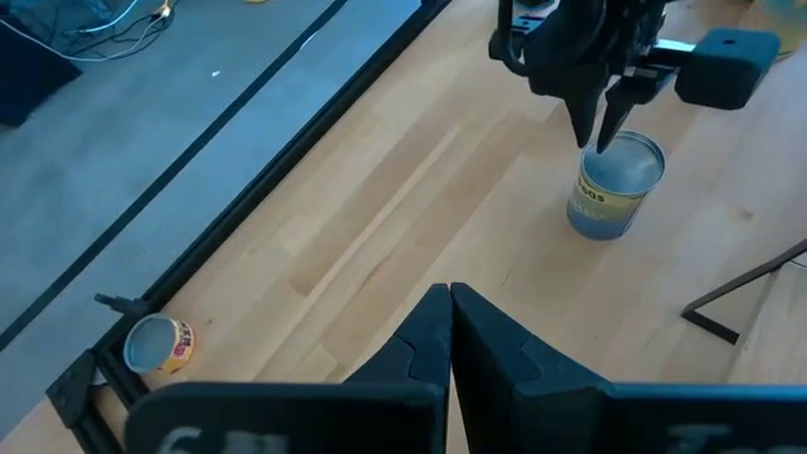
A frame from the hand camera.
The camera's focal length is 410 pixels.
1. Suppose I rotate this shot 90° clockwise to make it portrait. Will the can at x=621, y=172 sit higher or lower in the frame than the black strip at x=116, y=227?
lower
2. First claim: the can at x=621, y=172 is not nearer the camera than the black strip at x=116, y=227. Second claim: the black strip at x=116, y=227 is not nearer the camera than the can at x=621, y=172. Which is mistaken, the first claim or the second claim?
the first claim
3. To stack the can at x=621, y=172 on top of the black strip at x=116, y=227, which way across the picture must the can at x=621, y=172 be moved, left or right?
left
